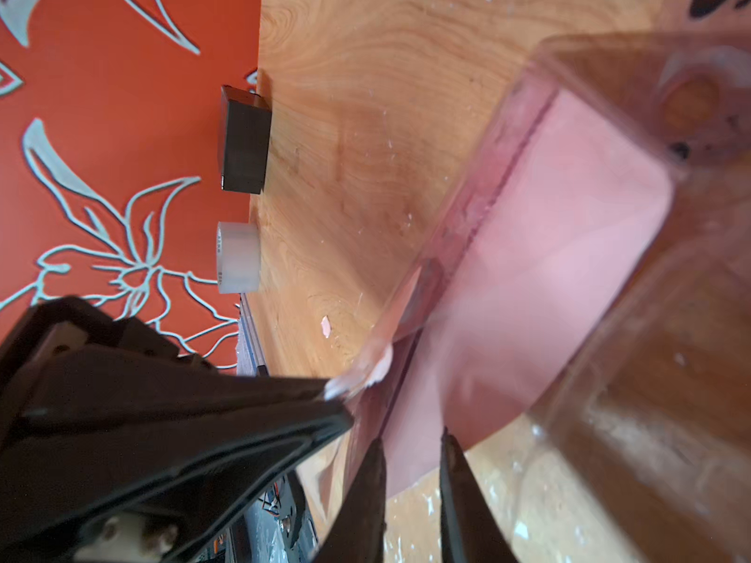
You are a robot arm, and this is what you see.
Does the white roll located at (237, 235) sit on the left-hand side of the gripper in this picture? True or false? True.
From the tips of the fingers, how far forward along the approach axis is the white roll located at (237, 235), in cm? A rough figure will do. 34 centimeters.
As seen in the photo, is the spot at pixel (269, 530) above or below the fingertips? Below.
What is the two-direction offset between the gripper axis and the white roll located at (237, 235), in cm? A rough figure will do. Left 24 centimeters, down 6 centimeters.
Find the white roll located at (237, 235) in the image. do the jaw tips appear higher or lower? Lower.
